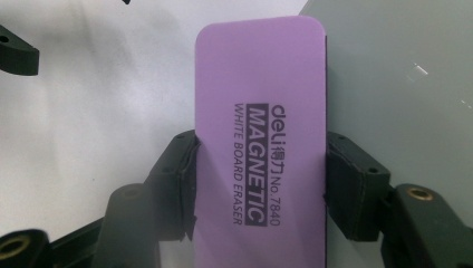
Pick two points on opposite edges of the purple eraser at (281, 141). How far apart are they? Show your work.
Actual span ≈ 4.1 cm
Edge pixels: (201, 141), (325, 141)
Apparent span = 325 - 201 = 124 px
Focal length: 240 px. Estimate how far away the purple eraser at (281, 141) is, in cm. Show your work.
Depth = focal length · actual span / apparent span = 240 · 4.1 / 124 = 7.9 cm
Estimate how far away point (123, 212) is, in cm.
5.6
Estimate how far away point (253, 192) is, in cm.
7.9
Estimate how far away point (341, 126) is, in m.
0.103
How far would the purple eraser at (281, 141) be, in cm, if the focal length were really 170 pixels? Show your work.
Depth = focal length · actual span / apparent span = 170 · 4.1 / 124 = 5.6 cm
